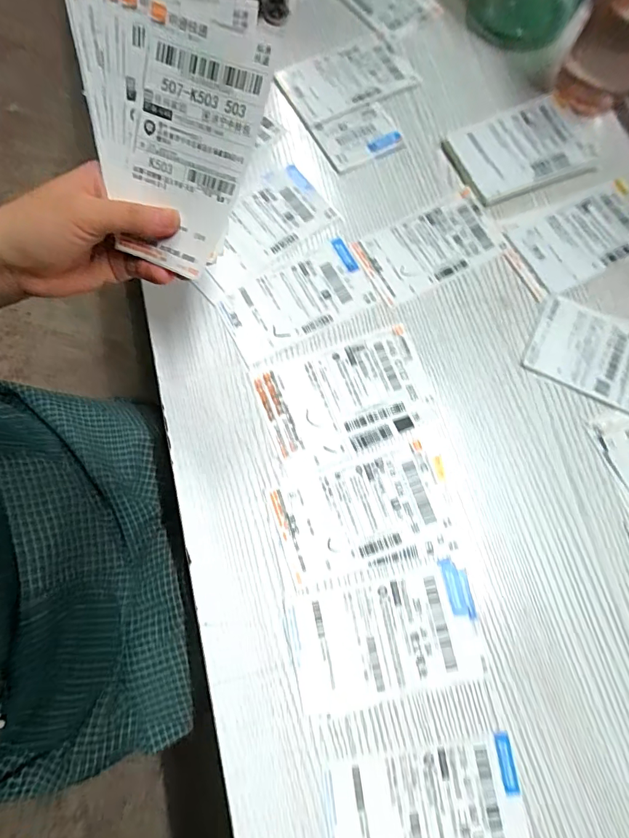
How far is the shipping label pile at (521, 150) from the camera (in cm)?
40.9
